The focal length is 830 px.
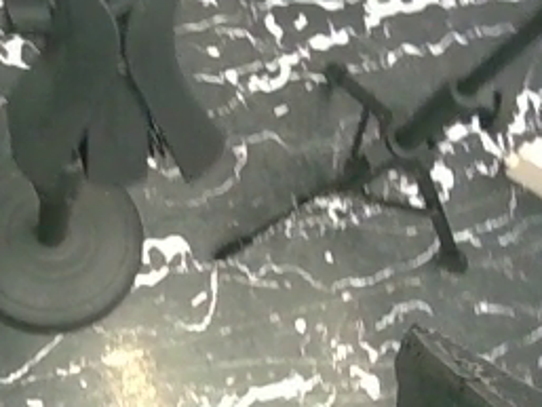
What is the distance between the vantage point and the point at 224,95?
54.7cm

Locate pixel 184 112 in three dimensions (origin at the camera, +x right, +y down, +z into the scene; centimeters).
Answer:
(-2.2, -2.3, 20.7)

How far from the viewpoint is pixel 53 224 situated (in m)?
0.44

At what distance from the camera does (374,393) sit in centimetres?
51.3

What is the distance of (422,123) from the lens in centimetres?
43.0

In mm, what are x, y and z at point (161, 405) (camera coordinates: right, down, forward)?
(-64, 117, 472)

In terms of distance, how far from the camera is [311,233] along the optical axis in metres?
0.53

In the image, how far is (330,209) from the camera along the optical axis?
543 mm

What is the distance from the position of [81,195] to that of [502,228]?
283mm

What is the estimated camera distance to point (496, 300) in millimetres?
557

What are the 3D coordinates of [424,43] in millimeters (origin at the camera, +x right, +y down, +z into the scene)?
(107, -113, 606)

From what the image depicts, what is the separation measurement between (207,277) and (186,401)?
0.08m

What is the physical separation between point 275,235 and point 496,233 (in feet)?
0.51

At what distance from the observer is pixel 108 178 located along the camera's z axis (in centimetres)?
21.3

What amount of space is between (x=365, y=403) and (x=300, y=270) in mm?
90

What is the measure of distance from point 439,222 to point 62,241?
0.23m

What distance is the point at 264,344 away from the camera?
502 mm

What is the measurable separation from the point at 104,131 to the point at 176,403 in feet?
0.99
